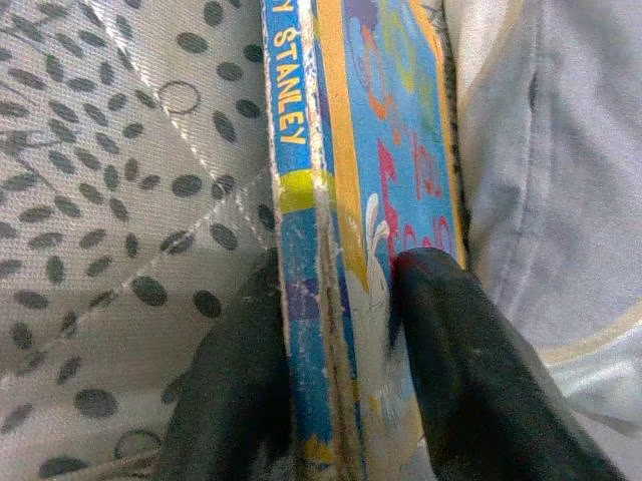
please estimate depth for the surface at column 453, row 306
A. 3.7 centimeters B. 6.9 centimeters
B
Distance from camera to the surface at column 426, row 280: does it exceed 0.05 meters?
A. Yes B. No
A
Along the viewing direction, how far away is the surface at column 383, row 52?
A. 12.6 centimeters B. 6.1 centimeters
A
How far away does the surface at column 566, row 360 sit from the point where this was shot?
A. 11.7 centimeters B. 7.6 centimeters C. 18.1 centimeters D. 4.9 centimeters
C
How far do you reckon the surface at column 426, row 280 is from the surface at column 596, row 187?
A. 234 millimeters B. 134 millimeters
B
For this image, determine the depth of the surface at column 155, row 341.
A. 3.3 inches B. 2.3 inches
A
